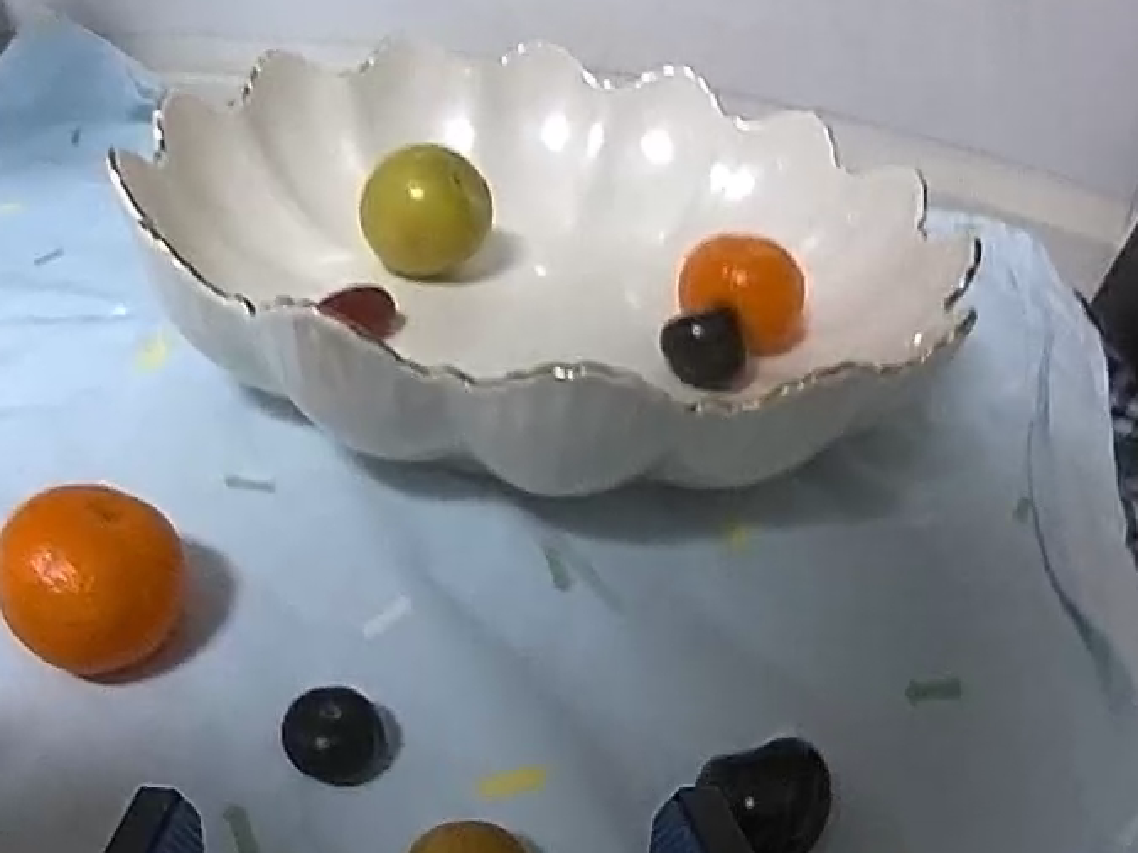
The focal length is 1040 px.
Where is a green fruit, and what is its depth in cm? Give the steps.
Pixel: (425, 208)
Edges: (372, 247), (477, 172)
Apparent size = sqrt((477 - 372)^2 + (247 - 172)^2) = 129 px
True size: about 4.6 cm
Distance from the camera = focal length * true size / apparent size = 1040 * 4.6 / 129 = 37.1 cm
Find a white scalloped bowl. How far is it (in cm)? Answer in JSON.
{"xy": [565, 268], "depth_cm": 39.1}
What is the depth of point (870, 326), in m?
0.318
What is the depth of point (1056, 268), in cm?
37.8
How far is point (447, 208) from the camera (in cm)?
35.0
